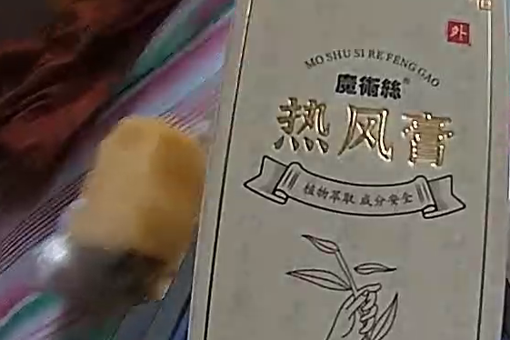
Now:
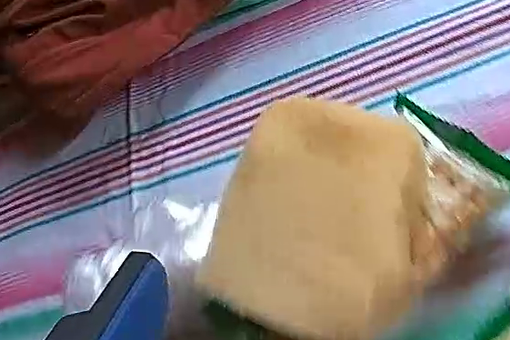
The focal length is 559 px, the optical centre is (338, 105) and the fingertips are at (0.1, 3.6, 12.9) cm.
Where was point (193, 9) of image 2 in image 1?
[105, 85]
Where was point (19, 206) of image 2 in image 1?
[21, 241]
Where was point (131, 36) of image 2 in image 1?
[68, 111]
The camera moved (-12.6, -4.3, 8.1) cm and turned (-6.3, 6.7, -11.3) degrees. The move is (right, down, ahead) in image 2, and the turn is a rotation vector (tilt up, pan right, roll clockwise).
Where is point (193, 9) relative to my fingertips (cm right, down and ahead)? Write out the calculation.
Match in image 1: (105, 85)
Lens distortion: too large to triangulate
Estimated depth ≈ 26.5 cm
Right of the camera ≈ -7.1 cm
Down from the camera ≈ -4.7 cm
From the fingertips = (right, down, depth) - fingertips = (-7.1, -4.7, 26.5) - (0.1, 3.6, 12.9) = (-7.2, -8.3, 13.6) cm
If I closed now, would that point be between the fingertips? no
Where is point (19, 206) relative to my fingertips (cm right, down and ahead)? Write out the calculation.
Match in image 1: (21, 241)
Lens distortion: too large to triangulate
Estimated depth ≈ 26.3 cm
Right of the camera ≈ -17.2 cm
Down from the camera ≈ 5.5 cm
From the fingertips = (right, down, depth) - fingertips = (-17.2, 5.5, 26.3) - (0.1, 3.6, 12.9) = (-17.3, 1.9, 13.4) cm
If I closed now, would that point be between the fingertips? no
